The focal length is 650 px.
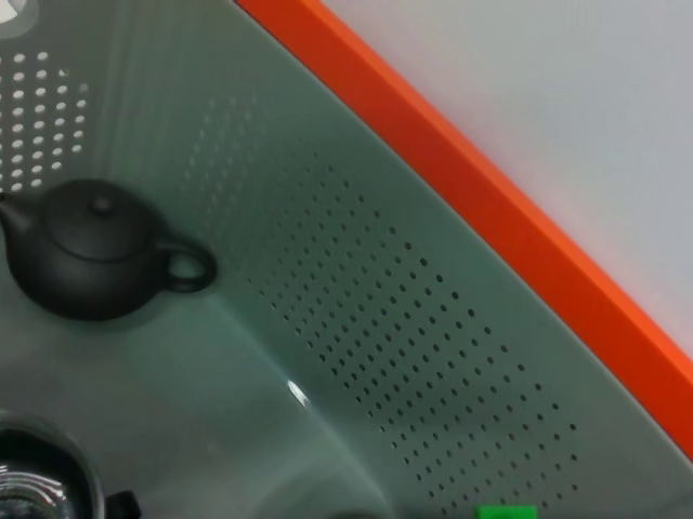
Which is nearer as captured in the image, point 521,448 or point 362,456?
point 521,448

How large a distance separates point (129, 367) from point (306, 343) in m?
0.095

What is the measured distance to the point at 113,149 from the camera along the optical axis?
368 mm

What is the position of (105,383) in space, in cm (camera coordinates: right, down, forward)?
(-12.8, 6.2, 34.1)

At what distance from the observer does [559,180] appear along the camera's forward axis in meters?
0.249

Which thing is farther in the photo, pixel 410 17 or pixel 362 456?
pixel 362 456

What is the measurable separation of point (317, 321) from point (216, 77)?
0.439ft

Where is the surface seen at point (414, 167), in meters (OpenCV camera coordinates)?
(0.025, -0.039, 0.267)

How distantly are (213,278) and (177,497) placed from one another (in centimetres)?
12.4

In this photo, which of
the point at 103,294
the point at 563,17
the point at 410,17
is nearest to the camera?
the point at 563,17

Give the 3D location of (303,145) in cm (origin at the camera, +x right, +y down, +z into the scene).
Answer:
(-2.3, -5.4, 30.0)

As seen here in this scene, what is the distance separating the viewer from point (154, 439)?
334 mm

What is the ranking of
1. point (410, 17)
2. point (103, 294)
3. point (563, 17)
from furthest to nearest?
point (103, 294) > point (410, 17) > point (563, 17)

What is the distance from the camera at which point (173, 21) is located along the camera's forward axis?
0.999ft

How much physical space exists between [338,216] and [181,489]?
15.5 centimetres

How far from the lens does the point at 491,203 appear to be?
0.253 metres

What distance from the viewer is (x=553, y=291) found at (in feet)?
0.825

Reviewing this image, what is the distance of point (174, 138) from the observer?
1.144 ft

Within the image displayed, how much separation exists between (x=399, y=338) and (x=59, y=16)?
21.0 cm

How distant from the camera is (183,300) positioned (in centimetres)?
39.0

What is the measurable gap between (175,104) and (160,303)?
116mm

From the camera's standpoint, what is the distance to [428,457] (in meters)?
0.336

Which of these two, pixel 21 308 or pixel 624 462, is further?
pixel 21 308
